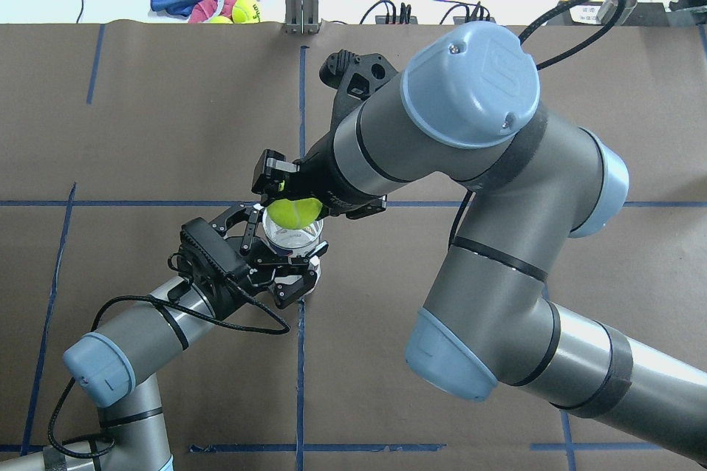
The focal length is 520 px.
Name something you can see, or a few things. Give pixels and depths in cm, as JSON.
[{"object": "blue cloth", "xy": [185, 8], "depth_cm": 116.7}, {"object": "pink cloth", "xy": [203, 11], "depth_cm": 116.3}, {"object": "aluminium frame post", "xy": [301, 16], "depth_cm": 99.2}, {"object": "spare tennis ball on desk", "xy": [244, 11], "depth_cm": 111.4}]
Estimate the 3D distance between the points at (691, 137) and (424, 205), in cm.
51.8
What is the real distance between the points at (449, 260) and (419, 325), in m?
0.055
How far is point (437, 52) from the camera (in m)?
0.313
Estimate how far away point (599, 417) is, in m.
0.413
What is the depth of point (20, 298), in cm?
83.0
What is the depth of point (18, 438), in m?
0.759
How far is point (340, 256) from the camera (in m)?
0.865
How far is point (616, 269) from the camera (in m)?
0.858
